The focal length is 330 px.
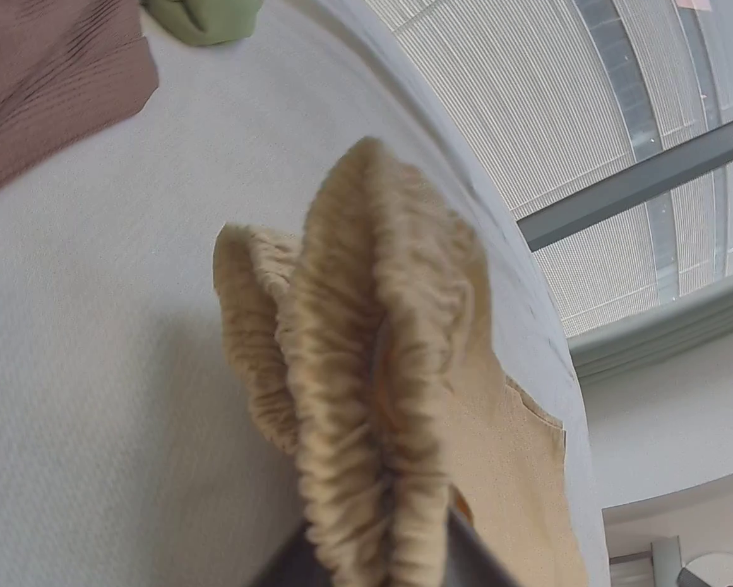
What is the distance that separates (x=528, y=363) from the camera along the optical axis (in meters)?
0.440

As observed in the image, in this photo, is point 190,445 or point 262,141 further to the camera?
point 262,141

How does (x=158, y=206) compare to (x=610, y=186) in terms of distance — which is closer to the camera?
(x=158, y=206)

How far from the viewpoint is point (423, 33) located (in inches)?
36.48

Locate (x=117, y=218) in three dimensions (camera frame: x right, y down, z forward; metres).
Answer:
(-0.079, -0.025, 0.088)

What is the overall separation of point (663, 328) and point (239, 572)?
6.652 ft

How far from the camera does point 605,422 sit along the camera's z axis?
1.531 metres

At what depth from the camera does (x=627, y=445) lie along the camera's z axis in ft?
4.511

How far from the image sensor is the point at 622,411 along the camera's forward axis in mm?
1493

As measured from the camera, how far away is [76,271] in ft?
0.242

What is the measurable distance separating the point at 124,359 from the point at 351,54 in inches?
15.78

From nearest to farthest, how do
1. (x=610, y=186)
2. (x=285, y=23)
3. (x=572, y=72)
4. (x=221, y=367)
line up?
1. (x=221, y=367)
2. (x=285, y=23)
3. (x=572, y=72)
4. (x=610, y=186)

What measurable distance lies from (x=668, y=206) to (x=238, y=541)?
1.742 metres

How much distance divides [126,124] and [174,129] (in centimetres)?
2.1

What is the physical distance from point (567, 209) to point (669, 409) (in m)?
1.284

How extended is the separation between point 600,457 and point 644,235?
122.0 centimetres

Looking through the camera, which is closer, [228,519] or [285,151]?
[228,519]

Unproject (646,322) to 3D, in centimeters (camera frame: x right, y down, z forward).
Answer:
(143.8, 12.3, 134.4)

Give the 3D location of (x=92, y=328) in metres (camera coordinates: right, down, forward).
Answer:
(-0.074, 0.008, 0.072)

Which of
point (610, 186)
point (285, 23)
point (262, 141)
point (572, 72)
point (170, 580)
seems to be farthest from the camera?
point (610, 186)

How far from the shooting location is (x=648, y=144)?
1.015 meters

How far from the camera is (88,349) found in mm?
69

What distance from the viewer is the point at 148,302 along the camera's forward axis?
8.8cm
